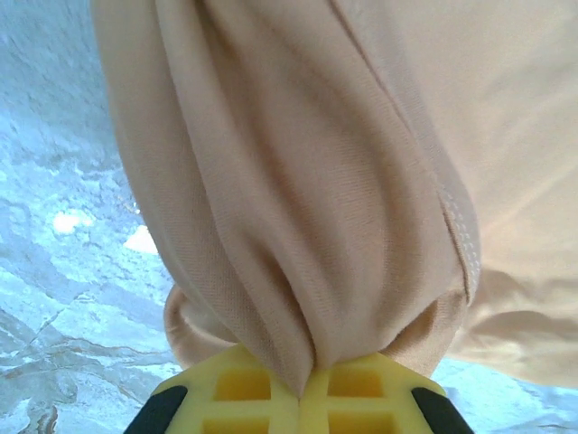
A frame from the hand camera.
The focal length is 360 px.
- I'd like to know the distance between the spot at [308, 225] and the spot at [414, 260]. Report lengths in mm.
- About 27 millimetres
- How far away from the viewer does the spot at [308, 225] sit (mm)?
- About 79 millimetres
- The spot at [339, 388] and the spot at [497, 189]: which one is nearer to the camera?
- The spot at [339, 388]
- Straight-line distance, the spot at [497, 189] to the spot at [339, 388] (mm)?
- About 118 millimetres
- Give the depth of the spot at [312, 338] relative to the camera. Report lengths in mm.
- About 73 millimetres
